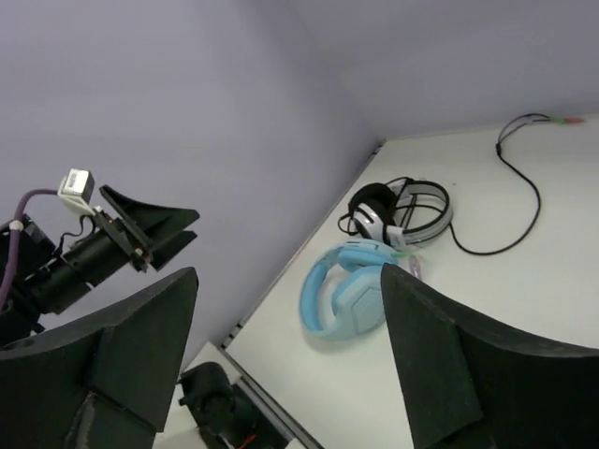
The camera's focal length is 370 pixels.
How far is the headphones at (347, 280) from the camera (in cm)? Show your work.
Actual size: about 17.5 cm
Edges: (334, 339), (358, 238)
Apparent size = sqrt((358 - 334)^2 + (339 - 238)^2) = 104 px
Distance = focal length * actual size / apparent size = 370 * 17.5 / 104 = 62.3 cm
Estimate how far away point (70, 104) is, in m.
0.675
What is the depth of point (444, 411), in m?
0.085
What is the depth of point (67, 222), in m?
0.682
